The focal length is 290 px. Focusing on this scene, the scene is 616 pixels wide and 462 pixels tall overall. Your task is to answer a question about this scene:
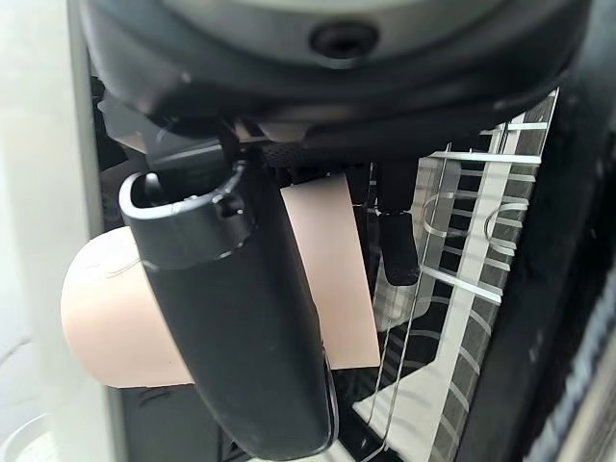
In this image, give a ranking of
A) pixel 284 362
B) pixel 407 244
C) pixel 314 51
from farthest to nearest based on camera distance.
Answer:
pixel 407 244 > pixel 284 362 > pixel 314 51

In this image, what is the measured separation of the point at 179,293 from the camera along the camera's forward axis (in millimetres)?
60

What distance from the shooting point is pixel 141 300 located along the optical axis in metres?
0.105

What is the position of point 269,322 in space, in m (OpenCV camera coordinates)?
(-0.008, 0.018, 0.066)

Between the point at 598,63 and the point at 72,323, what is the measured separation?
0.218m

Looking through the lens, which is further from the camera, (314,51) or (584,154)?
(584,154)

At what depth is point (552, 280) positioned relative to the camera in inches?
5.01

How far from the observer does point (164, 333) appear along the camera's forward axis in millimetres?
106

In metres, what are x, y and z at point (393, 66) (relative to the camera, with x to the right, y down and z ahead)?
(0.014, -0.029, 0.047)

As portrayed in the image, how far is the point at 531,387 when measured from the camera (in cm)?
13.8

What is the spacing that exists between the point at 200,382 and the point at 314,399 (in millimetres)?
30

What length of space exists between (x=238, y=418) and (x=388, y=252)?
0.102 metres

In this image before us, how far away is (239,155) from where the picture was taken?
6.0 centimetres

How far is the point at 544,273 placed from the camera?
0.423 feet

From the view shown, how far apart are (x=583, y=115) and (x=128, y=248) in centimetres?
18.5

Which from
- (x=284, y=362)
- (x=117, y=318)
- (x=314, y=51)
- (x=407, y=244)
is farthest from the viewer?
(x=407, y=244)

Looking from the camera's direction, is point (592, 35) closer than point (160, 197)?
No

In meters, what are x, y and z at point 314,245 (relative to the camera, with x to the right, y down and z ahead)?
(0.002, 0.001, 0.093)

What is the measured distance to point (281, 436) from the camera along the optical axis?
0.261ft

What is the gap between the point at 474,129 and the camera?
6.1 cm

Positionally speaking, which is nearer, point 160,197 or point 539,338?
point 160,197

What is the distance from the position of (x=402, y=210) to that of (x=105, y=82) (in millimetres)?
123

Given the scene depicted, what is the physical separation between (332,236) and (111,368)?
9.4 cm
